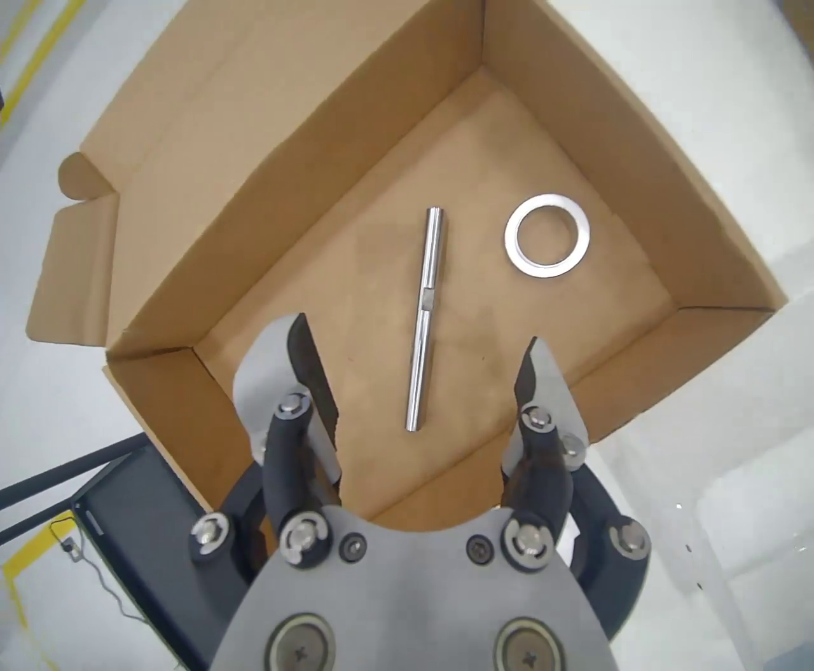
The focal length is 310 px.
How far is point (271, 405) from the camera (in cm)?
9.7
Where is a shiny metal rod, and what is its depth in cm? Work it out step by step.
Pixel: (434, 241)
Edge pixels: (413, 431), (437, 207)
Apparent size = √((437 − 413)² + (431 − 207)²) = 225 px
True size ≈ 15.3 cm
Depth = focal length × true size / apparent size = 310 × 15.3 / 225 = 21.1 cm
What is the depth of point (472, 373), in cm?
21.8
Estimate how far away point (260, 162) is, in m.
0.159
